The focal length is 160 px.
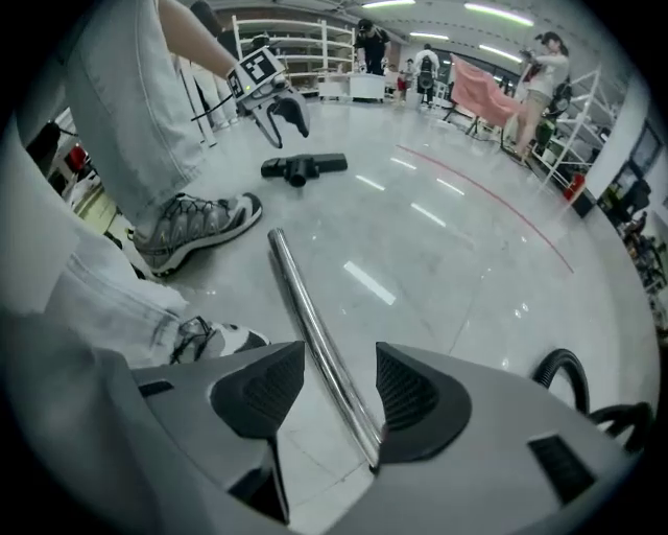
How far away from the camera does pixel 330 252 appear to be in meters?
0.274

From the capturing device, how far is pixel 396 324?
20.9 centimetres

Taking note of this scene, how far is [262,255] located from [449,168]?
2.310 ft

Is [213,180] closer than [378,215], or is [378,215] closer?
[378,215]

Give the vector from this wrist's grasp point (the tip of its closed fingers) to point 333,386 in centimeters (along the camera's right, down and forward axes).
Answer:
(0.3, 9.9, 6.4)

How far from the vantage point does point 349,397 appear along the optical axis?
162 mm

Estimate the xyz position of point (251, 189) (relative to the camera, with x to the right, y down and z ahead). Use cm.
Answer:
(-24.3, -21.6, 39.2)

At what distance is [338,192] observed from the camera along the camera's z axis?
1.203 ft

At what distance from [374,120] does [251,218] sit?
1217mm

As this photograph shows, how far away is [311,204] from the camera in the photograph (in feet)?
1.130

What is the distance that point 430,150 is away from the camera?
570mm

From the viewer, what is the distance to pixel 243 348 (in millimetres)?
148

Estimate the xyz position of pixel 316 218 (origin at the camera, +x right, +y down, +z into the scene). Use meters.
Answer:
(-0.041, -0.097, 0.318)

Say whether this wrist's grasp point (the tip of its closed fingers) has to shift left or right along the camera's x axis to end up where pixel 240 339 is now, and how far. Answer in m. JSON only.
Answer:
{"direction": "left", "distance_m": 0.104}

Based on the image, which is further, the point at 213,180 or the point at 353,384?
the point at 213,180

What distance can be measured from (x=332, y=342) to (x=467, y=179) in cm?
69.6

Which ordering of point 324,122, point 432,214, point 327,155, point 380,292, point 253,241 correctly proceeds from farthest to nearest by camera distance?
point 324,122 > point 327,155 > point 432,214 > point 253,241 > point 380,292

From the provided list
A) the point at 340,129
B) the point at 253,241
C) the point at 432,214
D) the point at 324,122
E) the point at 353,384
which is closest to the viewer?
the point at 353,384

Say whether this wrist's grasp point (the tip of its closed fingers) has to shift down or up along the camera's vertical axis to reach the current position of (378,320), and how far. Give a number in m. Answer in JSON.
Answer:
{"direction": "down", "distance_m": 0.025}

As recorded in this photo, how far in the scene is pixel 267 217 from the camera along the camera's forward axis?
0.325 metres

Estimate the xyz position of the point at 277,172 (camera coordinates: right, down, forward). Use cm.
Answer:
(-17.3, -27.1, 40.7)

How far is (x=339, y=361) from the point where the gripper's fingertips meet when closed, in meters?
0.107

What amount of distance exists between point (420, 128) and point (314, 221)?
1.267 m

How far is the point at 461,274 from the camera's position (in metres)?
0.247

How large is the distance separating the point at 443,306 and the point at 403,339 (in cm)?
8.7

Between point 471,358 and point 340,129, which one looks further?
point 340,129

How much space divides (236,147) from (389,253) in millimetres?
972
